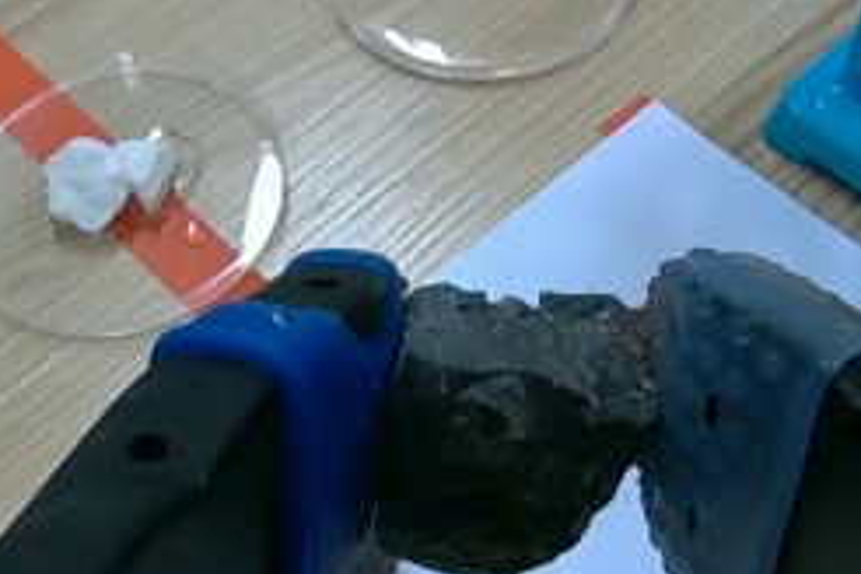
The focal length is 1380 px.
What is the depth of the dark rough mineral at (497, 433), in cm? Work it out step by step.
Actual span ≈ 2.3 cm
Edge pixels: (385, 426), (643, 444)
Span in the image = √((643 - 385)² + (444 - 426)²) = 259 px
Distance from the camera = focal length · actual span / span in the image = 1380 · 2.3 / 259 = 12.3 cm
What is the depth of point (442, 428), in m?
0.12
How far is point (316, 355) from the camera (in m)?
0.11
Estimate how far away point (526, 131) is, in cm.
37.3
